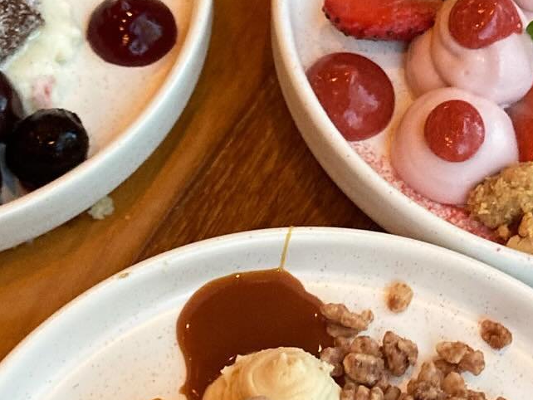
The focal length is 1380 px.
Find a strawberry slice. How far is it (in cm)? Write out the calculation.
Location: (381, 5)
Edge pixels: (325, 0), (439, 7)
Apparent span = √((439 - 325)² + (7 - 0)²) = 114 px
True span ≈ 3.3 cm
Depth = focal length × true span / apparent span = 1380 × 3.3 / 114 = 39.9 cm
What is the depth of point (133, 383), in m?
0.357
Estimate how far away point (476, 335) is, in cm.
36.6
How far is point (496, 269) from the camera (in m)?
0.362
